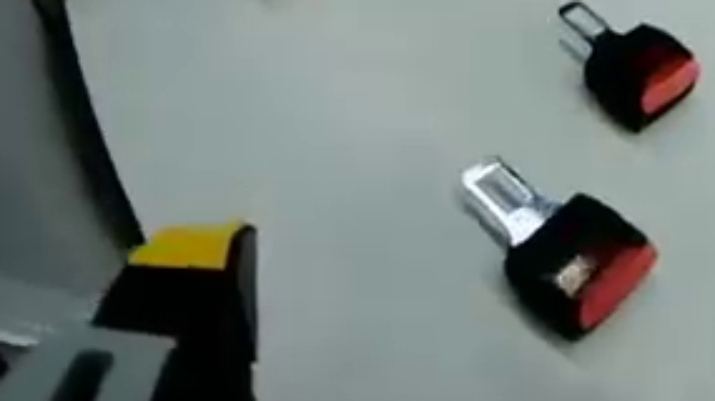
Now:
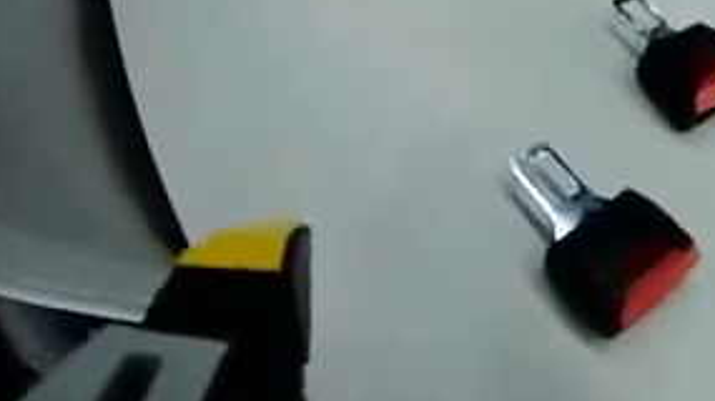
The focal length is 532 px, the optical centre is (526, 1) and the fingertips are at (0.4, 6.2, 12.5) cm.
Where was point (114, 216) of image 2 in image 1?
[98, 261]
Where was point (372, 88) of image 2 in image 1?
[328, 115]
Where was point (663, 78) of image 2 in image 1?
[610, 82]
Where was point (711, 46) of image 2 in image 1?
[656, 46]
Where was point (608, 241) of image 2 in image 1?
[564, 246]
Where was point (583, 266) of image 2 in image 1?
[542, 272]
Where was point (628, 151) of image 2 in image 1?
[579, 156]
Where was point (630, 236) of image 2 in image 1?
[586, 239]
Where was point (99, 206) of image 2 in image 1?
[85, 253]
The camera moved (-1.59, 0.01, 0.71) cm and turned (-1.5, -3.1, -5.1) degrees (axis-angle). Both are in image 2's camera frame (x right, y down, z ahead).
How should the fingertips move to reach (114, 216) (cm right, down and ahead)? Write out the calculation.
Match in image 1: (98, 261)
Lens distortion: too large to triangulate
Estimated depth ≈ 17.1 cm
Right of the camera ≈ -18.6 cm
Down from the camera ≈ 9.7 cm
Offset = (right, down, depth) - fingertips = (-18.6, 9.7, 17.1) - (0.4, 6.2, 12.5) = (-19.0, 3.5, 4.6) cm
If I closed now, would that point be between the fingertips? no
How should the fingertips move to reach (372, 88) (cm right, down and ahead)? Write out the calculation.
Match in image 1: (328, 115)
Lens distortion: too large to triangulate
Estimated depth ≈ 25.5 cm
Right of the camera ≈ -7.7 cm
Down from the camera ≈ 4.4 cm
Offset = (right, down, depth) - fingertips = (-7.7, 4.4, 25.5) - (0.4, 6.2, 12.5) = (-8.1, -1.8, 13.0) cm
If I closed now, would that point be between the fingertips? no
